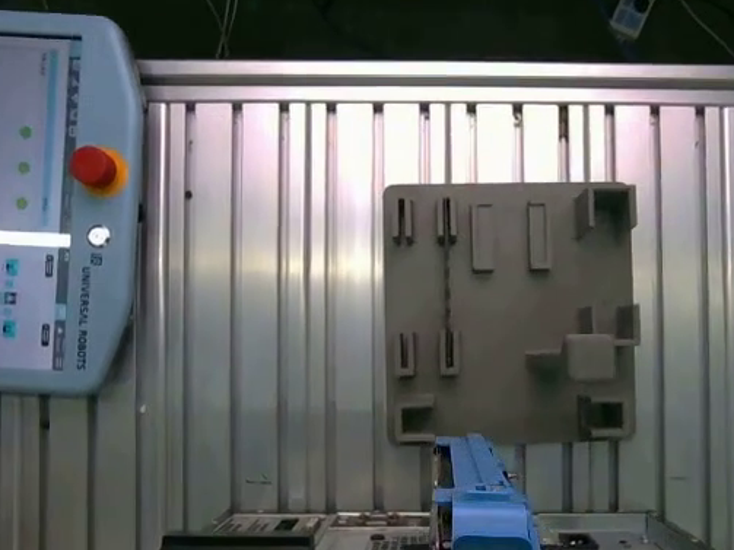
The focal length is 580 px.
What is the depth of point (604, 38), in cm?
134.0
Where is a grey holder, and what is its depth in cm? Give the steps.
Position in the image: (512, 336)
Edges: (510, 184), (513, 442)
Span in the image = √((513 − 510)² + (442 − 184)²) = 258 px
True span ≈ 21.6 cm
Distance = focal length × true span / span in the image = 580 × 21.6 / 258 = 48.6 cm
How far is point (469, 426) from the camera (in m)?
0.480
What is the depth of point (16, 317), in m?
0.450
